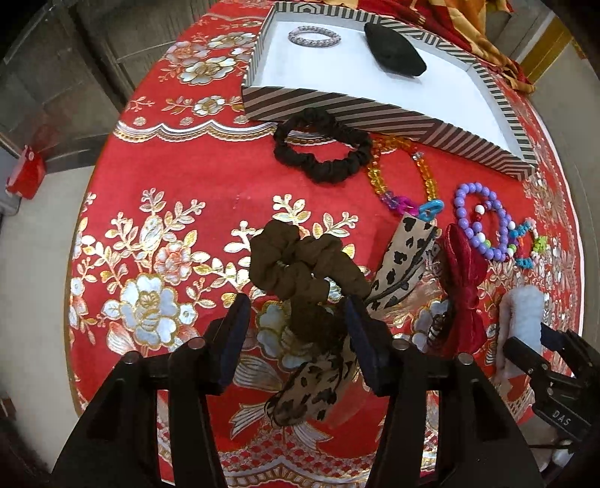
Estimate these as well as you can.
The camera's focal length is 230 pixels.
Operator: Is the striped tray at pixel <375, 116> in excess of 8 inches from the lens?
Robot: No
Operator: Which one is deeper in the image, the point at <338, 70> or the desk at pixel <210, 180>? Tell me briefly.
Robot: The point at <338, 70> is the more distant one.
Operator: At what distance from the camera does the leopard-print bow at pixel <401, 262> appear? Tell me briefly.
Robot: That's 4.8 inches.
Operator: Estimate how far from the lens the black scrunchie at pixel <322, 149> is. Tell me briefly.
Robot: Maybe 6.4 inches.
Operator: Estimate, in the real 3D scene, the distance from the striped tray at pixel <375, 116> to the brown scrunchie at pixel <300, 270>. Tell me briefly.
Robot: 4.9 inches or so.
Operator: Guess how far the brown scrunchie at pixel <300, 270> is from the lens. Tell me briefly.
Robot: Somewhere near 4.9 inches.
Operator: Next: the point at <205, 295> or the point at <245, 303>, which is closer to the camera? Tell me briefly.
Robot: The point at <245, 303> is nearer.
